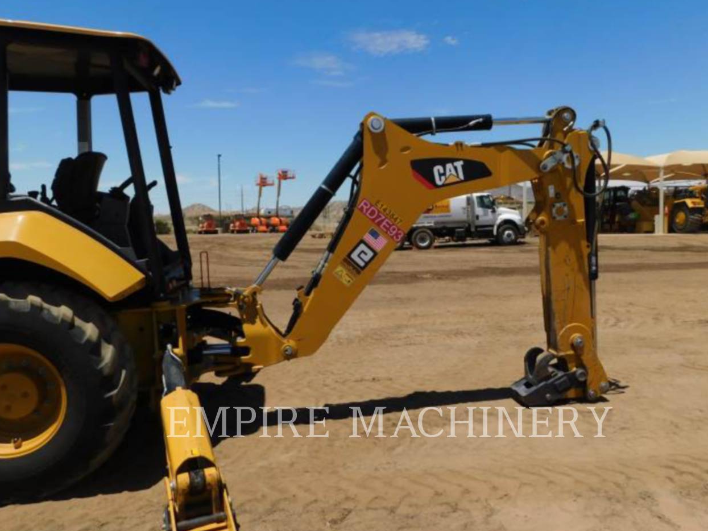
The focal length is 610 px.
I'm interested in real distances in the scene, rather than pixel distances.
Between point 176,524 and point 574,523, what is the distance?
6.72 feet

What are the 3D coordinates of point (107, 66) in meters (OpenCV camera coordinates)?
(-1.79, -1.44, 4.50)

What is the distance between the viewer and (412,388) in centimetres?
582

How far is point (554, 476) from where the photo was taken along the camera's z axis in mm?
3801

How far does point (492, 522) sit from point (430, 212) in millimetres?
21819

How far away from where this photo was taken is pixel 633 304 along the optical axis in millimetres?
10168

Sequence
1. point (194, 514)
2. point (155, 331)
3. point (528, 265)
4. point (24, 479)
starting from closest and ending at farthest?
point (194, 514) < point (24, 479) < point (155, 331) < point (528, 265)

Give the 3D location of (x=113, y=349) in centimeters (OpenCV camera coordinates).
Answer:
(-142, 50, 368)

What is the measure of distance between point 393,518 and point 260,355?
1719 mm

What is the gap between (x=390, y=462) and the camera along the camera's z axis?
4123 mm

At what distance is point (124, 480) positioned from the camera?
395 centimetres

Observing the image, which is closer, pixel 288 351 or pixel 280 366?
pixel 288 351

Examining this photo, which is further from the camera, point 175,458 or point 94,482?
point 94,482

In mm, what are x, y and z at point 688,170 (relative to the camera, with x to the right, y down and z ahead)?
(23306, -6598, 42002)

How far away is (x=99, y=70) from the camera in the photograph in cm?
462

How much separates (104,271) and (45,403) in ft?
2.83

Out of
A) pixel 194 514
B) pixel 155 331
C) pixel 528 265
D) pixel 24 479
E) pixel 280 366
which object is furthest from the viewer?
pixel 528 265

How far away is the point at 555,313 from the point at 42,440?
3.75 m

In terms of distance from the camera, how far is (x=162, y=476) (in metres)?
4.00

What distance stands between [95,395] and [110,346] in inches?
11.4

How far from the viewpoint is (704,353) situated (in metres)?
6.72

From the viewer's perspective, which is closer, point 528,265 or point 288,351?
point 288,351

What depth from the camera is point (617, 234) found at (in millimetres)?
33943
